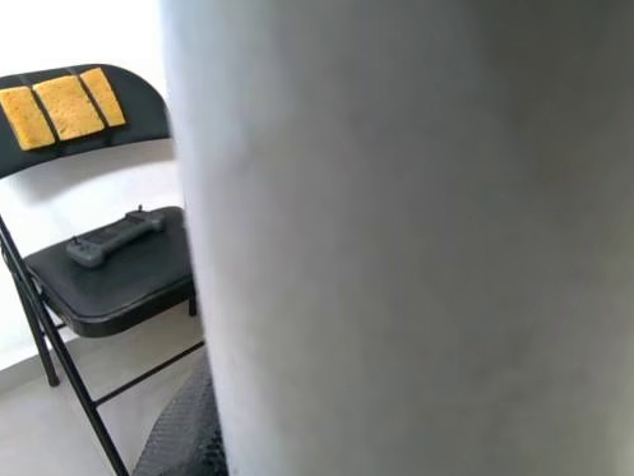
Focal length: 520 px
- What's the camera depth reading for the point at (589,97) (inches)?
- 1.7 inches
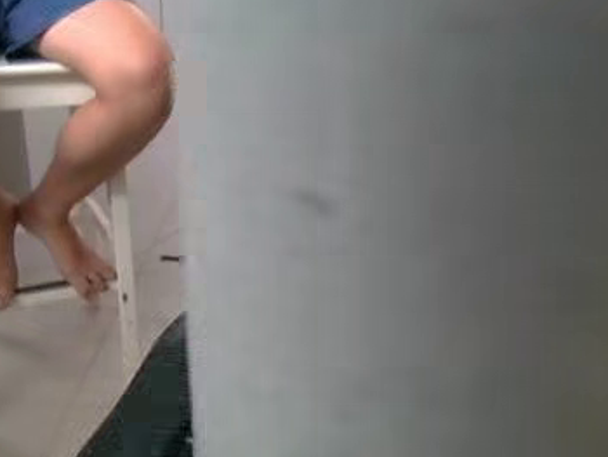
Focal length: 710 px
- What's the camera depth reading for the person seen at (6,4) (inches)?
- 40.3 inches
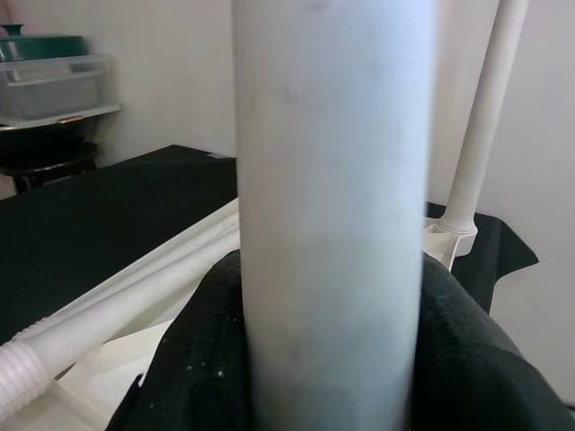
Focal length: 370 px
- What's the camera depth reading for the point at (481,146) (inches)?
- 18.8 inches
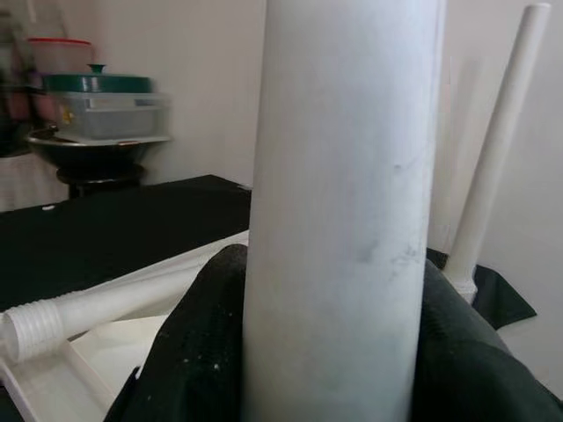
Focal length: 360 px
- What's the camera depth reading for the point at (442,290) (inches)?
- 2.7 inches
